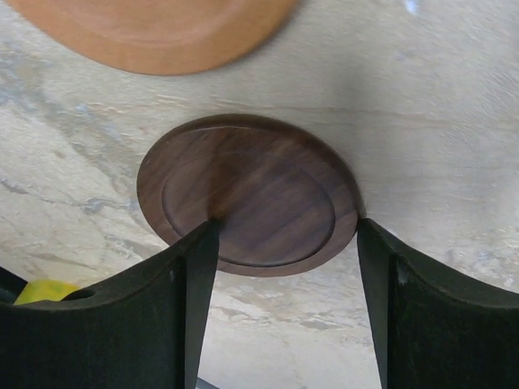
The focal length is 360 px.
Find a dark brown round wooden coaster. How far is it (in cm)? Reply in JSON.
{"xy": [282, 195], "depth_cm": 13.5}
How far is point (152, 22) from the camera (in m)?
0.092
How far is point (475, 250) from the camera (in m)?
0.160
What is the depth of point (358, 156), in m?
0.127
